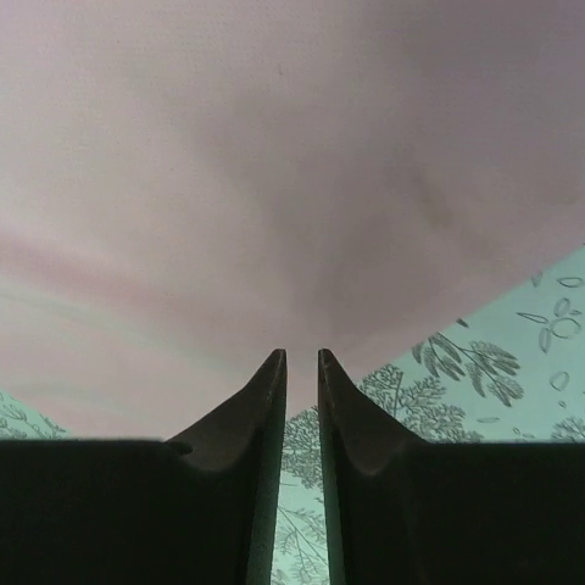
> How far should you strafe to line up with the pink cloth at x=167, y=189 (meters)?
left: 0.040
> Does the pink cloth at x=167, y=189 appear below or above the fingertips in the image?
above
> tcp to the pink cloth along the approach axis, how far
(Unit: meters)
0.037
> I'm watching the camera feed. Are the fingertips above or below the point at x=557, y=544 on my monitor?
above
